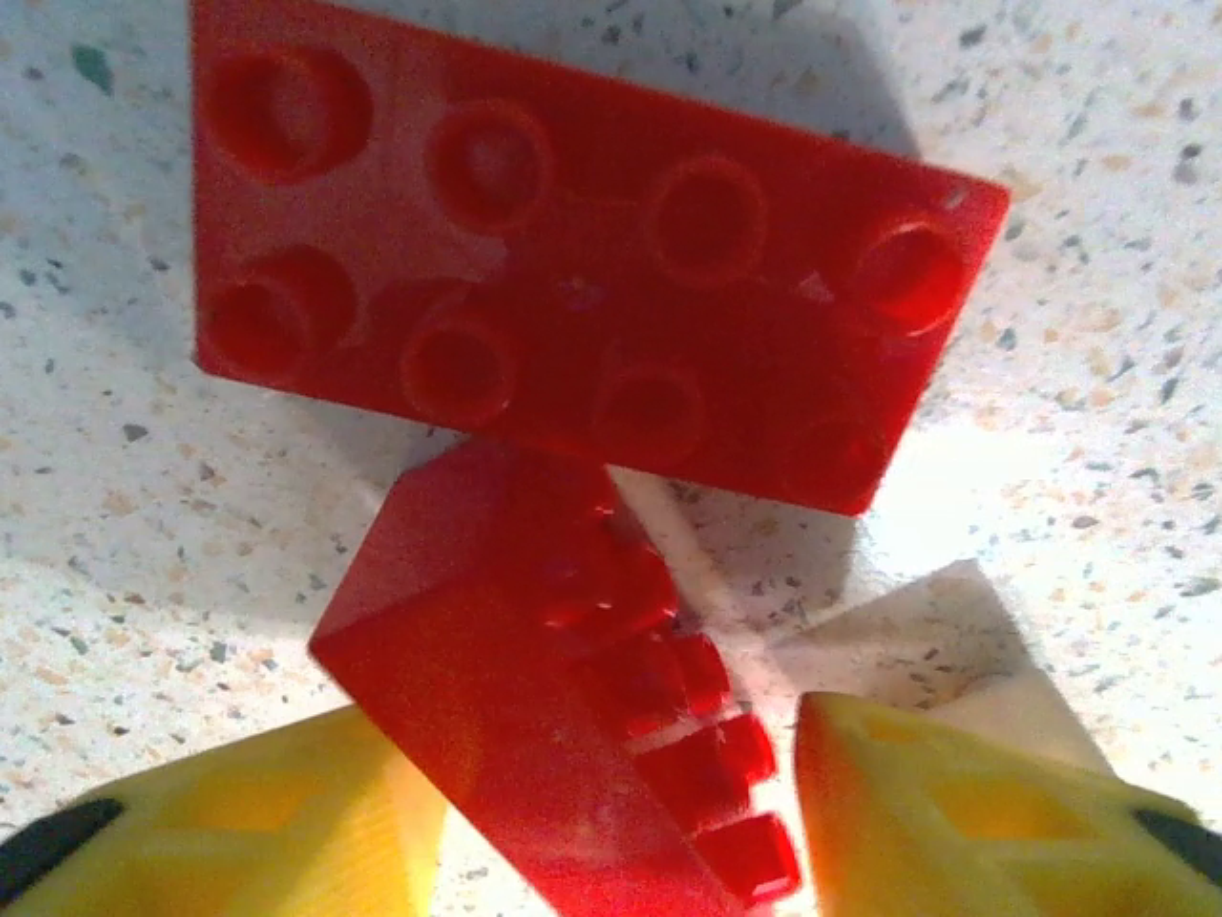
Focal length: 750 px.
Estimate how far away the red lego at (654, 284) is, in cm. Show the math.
Real size ≈ 6.1 cm
Edges: (195, 169), (938, 355)
Size in the image = sqrt((938 - 195)^2 + (355 - 169)^2) = 766 px
Distance from the camera = focal length * real size / size in the image = 750 * 6.1 / 766 = 6.0 cm
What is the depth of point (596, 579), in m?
0.07
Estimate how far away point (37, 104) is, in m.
0.07
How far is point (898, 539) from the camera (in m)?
0.10
